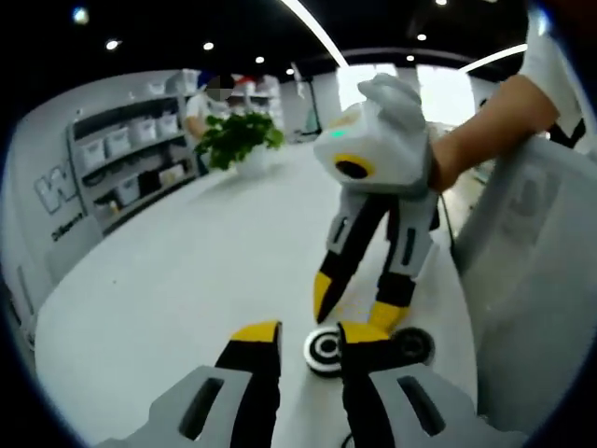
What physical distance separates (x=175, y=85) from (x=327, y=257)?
2.69m

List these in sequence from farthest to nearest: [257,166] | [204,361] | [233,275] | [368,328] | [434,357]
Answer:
[257,166]
[233,275]
[204,361]
[434,357]
[368,328]

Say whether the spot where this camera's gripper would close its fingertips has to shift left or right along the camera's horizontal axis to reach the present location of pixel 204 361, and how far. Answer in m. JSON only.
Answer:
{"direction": "left", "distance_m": 0.102}

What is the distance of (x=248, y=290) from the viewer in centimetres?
23.0

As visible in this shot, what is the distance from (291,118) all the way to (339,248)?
5.12 meters

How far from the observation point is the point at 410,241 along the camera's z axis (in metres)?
0.13

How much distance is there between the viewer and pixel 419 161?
10.4cm

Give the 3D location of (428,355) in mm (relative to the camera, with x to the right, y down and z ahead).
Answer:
(93, 94, 105)

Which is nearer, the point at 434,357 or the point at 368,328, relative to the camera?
the point at 368,328

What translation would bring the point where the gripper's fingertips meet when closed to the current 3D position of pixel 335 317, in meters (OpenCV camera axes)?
(0.026, 0.027, 0.062)

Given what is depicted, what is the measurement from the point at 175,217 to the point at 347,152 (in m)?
0.63

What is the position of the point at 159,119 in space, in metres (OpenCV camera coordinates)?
(-1.579, -1.198, 1.459)

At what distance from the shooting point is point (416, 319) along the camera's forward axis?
6.04 inches

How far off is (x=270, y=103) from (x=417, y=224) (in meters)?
4.45

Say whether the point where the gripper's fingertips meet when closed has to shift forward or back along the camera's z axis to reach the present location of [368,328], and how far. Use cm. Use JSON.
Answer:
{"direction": "back", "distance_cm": 2.2}

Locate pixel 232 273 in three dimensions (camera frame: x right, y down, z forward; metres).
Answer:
(-0.103, 0.061, 0.264)

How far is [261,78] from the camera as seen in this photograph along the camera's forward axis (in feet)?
10.39

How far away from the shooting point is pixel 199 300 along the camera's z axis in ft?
0.73

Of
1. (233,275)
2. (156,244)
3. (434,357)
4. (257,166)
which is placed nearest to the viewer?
(434,357)

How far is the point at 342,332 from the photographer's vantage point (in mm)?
94

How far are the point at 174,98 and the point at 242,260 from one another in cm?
251.1

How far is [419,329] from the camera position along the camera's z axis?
0.13m

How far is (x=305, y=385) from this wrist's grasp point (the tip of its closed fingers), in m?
0.07

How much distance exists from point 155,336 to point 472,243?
16.65 inches

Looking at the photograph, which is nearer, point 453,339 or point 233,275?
point 453,339

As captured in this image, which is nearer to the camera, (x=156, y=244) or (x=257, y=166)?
(x=156, y=244)

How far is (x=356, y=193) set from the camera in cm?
16.9
